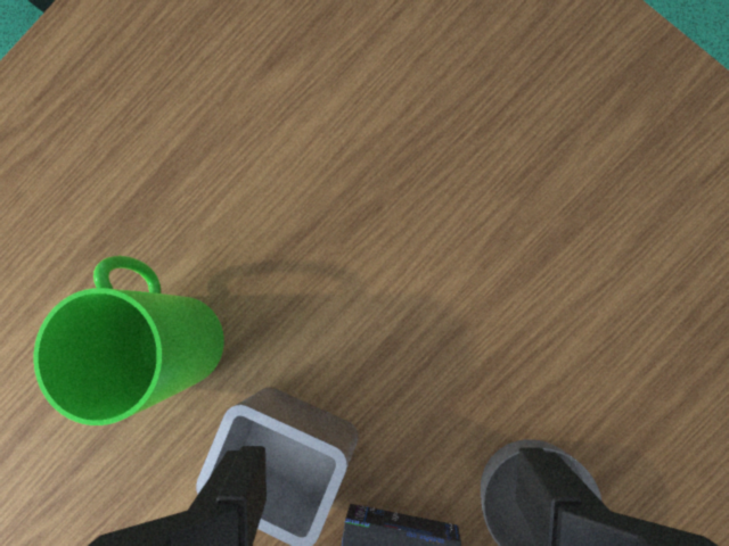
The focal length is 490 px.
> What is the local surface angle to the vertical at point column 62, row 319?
1°.
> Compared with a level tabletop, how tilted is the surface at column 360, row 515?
89°.
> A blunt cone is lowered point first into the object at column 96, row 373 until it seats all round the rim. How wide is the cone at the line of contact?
9 centimetres.
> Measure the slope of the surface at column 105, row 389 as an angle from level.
88°.
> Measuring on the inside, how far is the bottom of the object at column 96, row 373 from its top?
12 centimetres.
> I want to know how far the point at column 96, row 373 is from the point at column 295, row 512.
19 centimetres.
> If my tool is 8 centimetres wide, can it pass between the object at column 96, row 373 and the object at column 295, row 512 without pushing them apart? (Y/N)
N.
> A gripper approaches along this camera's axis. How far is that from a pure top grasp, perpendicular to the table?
7°.
